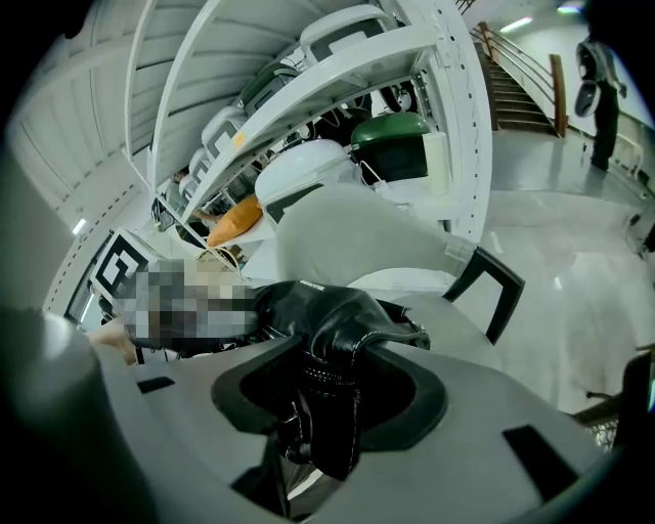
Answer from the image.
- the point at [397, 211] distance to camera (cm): 31.7
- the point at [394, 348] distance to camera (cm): 7.6
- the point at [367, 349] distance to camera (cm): 8.2
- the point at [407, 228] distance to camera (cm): 31.8
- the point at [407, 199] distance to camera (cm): 44.0
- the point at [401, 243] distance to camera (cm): 34.5
